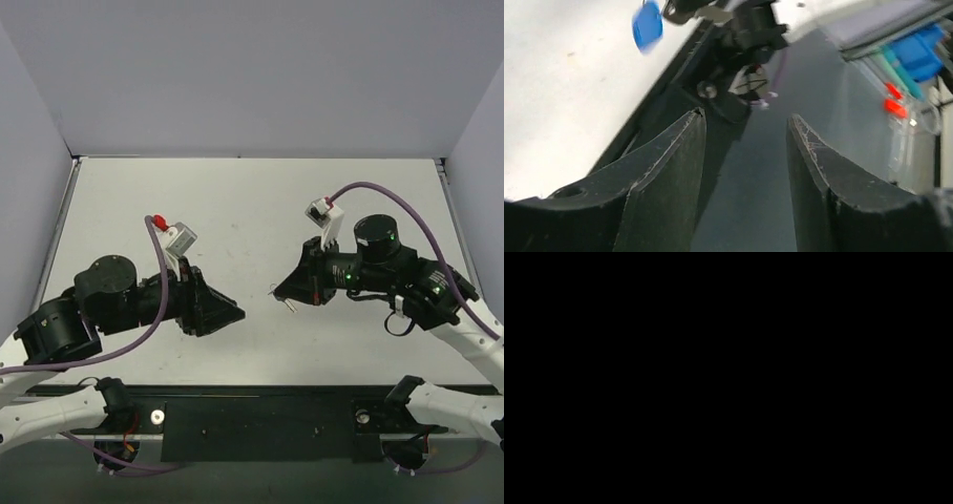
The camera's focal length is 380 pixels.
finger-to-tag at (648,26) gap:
3.6 in
